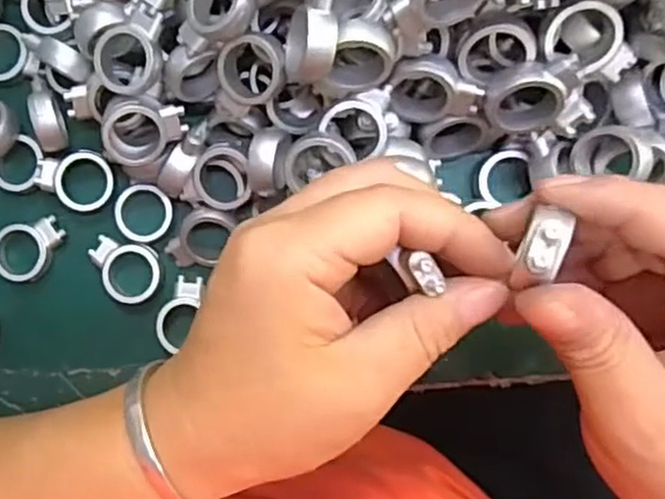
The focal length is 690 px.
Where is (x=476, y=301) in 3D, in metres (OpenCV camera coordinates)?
(0.040, 0.015, 0.215)

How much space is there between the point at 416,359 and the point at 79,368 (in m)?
0.16

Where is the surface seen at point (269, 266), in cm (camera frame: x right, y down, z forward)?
(-1.8, 0.5, 19.0)

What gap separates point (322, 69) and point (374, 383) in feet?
0.35

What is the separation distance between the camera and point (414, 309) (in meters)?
0.21

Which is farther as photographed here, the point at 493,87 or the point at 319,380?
the point at 493,87

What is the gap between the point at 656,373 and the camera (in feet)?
0.71

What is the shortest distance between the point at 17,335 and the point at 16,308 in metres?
0.01

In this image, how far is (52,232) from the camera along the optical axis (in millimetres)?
289

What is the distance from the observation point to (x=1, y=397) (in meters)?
0.30

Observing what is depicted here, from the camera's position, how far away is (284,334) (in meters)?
0.19

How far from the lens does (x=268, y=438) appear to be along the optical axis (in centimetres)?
19.4

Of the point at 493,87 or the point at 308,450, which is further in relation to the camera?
the point at 493,87

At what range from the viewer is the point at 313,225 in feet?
0.64

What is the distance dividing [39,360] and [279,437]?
6.13 inches

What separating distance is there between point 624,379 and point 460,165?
4.75 inches

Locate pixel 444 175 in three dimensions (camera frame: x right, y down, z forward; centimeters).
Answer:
(4.4, -3.1, 30.7)

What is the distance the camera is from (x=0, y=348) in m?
0.30

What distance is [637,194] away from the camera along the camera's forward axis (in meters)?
0.21

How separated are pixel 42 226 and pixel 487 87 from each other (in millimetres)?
188
